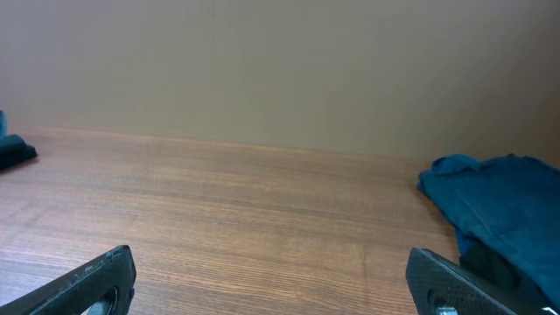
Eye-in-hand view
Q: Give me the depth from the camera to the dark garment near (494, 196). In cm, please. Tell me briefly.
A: Estimated at 40.6 centimetres.
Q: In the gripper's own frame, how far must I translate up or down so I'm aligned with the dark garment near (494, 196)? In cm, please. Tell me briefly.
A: Go 15.0 centimetres down.
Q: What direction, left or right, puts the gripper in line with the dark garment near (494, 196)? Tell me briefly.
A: Right, that's it.
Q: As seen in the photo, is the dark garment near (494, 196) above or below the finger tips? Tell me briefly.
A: The dark garment near (494, 196) appears above the finger tips in the photo.
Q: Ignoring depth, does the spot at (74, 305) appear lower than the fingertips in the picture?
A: Yes.
